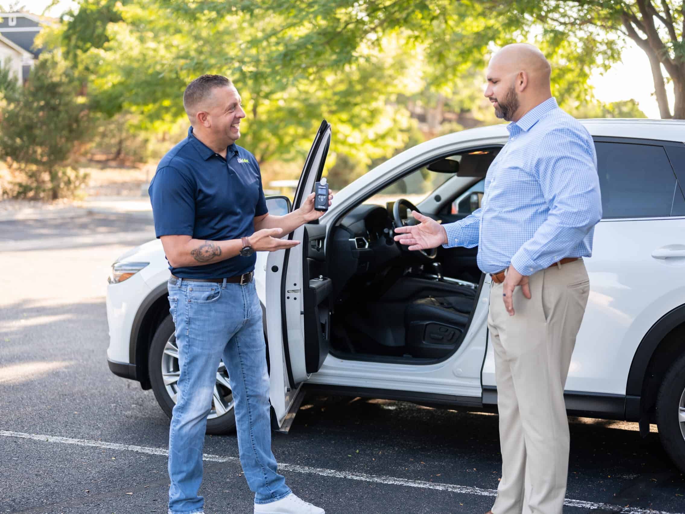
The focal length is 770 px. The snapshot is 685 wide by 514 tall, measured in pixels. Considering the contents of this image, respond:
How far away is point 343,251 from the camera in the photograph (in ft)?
15.3

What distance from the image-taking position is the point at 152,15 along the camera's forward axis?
1880 centimetres

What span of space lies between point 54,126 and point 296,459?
1817cm

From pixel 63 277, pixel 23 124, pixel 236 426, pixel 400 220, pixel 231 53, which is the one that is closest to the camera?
pixel 236 426

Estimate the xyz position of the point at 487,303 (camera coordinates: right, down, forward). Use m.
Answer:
(0.73, 0.24, 3.87)

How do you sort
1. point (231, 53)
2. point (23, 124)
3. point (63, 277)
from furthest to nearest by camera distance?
point (23, 124), point (231, 53), point (63, 277)

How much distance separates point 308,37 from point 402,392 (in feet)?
23.1

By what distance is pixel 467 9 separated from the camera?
9528mm

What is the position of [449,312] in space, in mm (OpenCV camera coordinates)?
(665, 346, 4742)

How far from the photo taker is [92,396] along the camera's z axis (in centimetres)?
537

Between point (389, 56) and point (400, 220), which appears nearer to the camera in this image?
point (400, 220)

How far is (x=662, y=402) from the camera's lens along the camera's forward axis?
368cm

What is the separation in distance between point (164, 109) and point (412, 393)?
16.8m

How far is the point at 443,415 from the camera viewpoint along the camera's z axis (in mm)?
5078

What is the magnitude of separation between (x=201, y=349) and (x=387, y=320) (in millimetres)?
2008

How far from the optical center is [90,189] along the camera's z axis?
28027mm

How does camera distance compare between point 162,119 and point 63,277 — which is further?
point 162,119

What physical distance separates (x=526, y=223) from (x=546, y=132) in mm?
344

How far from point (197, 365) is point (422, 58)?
17.3 meters

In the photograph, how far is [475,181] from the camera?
5.78m

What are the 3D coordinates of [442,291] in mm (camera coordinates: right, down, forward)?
(654, 225, 4992)

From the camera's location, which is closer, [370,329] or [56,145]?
[370,329]

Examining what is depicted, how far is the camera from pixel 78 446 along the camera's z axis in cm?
439
